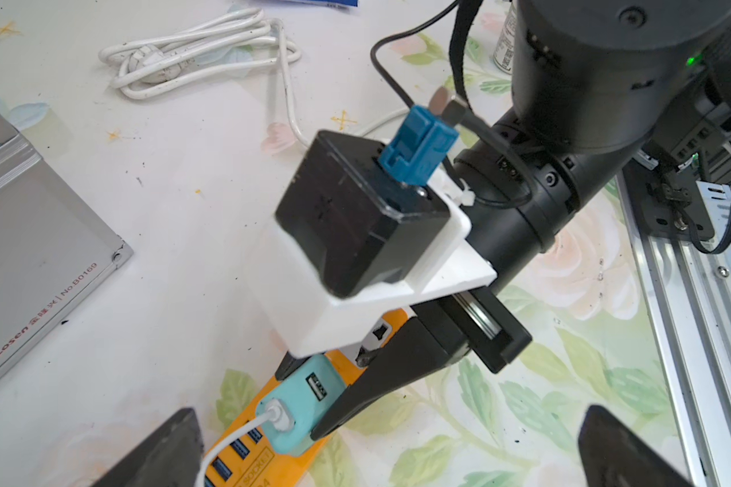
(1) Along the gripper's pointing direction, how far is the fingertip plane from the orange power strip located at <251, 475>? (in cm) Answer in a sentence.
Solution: The remaining forward travel before the fingers are even with the orange power strip located at <251, 475> is 6.7 cm.
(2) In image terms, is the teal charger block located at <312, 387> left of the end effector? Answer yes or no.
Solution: Yes
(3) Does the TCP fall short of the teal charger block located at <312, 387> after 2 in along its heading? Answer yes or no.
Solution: Yes
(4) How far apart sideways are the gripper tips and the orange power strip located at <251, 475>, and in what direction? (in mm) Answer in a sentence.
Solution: The side offset from the fingertips to the orange power strip located at <251, 475> works out to 80 mm left.
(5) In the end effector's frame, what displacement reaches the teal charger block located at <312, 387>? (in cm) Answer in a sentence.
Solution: The hand-frame displacement from the fingertips to the teal charger block located at <312, 387> is 3.9 cm left, 6.3 cm down and 6.5 cm forward.
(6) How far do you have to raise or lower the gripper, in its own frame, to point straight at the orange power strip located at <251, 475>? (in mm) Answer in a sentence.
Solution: The TCP, moving up or down in the end effector's frame to center on the orange power strip located at <251, 475>, needs to go 131 mm down.
